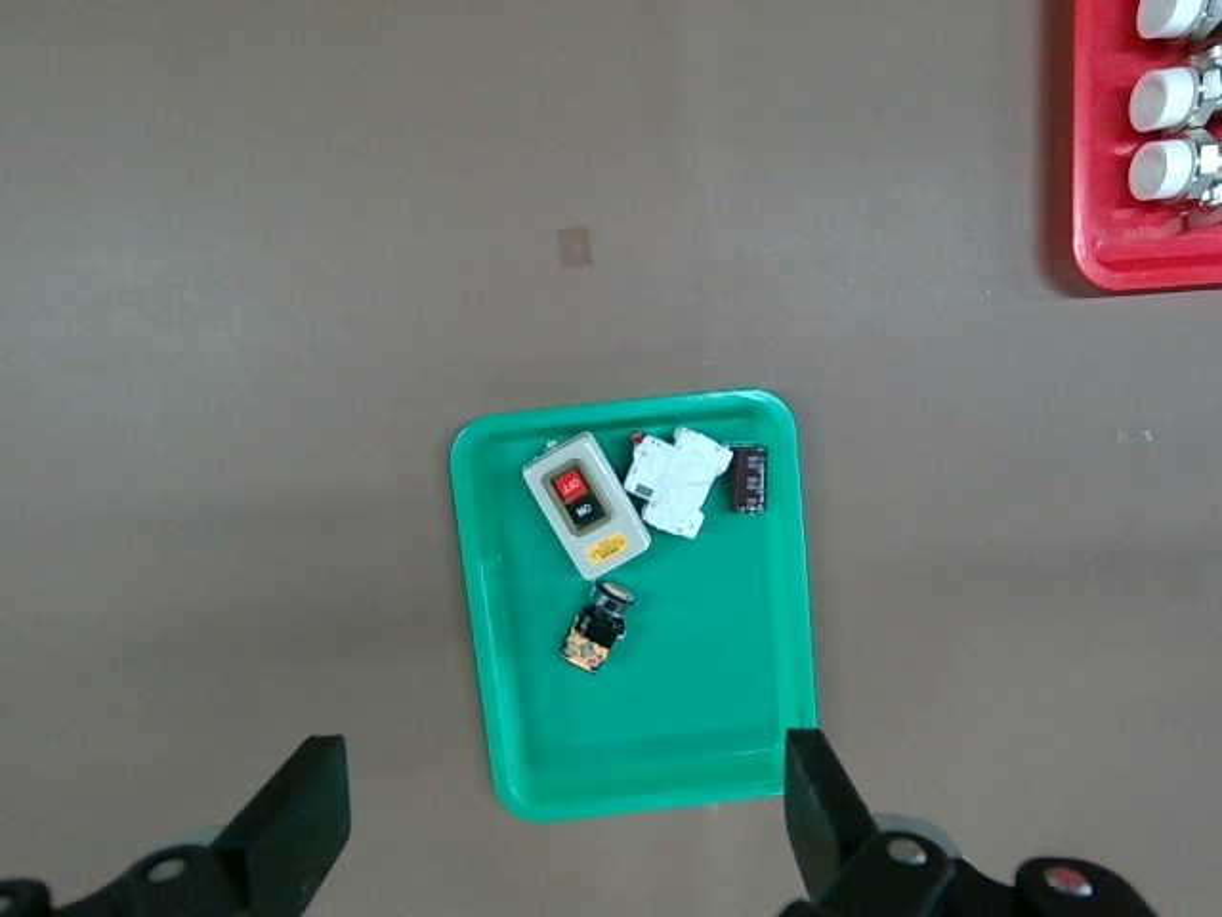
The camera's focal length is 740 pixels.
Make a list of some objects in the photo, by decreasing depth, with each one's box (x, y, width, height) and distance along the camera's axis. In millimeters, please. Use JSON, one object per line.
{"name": "green plastic tray", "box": [451, 390, 364, 430], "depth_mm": 613}
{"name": "red plastic tray", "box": [1073, 0, 149, 290], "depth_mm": 571}
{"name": "white plastic part", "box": [624, 426, 109, 113], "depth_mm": 557}
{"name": "white plastic part", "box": [523, 432, 128, 149], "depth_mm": 538}
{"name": "white plastic part", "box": [1128, 139, 67, 62], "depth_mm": 534}
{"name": "white-capped bottle", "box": [1128, 130, 94, 78], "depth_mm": 526}
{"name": "white plastic part", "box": [1128, 67, 71, 65], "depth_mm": 524}

